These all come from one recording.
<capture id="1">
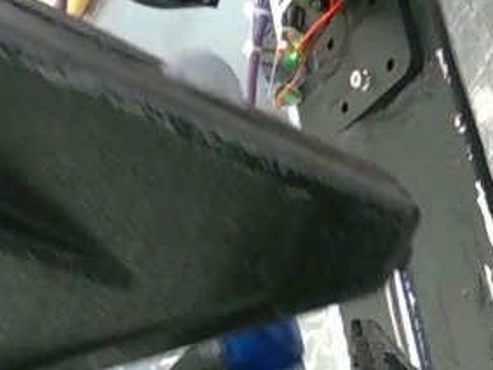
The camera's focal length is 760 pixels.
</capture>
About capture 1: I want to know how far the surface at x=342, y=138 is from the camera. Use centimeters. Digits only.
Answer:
40.7
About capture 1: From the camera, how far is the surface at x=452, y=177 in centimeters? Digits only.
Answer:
33.7
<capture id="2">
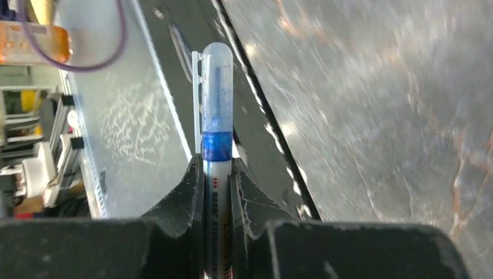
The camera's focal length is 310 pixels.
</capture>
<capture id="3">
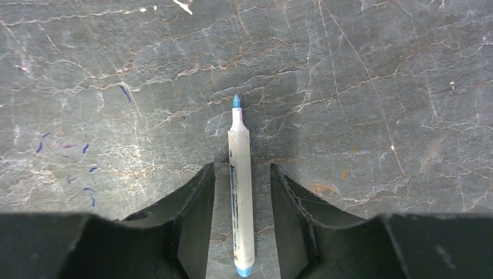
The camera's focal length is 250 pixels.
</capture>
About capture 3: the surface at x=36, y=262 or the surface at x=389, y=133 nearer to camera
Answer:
surface at x=36, y=262
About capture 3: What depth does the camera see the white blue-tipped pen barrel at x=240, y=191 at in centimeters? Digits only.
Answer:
14.9
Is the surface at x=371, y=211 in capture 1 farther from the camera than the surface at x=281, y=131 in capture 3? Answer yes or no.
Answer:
No
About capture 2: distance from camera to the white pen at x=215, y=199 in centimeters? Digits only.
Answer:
9.3
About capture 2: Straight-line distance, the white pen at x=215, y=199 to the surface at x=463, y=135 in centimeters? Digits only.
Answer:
12.7
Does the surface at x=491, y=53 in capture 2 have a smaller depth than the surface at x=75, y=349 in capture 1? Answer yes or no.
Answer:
No
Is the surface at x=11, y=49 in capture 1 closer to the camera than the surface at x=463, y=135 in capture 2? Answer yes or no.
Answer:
Yes
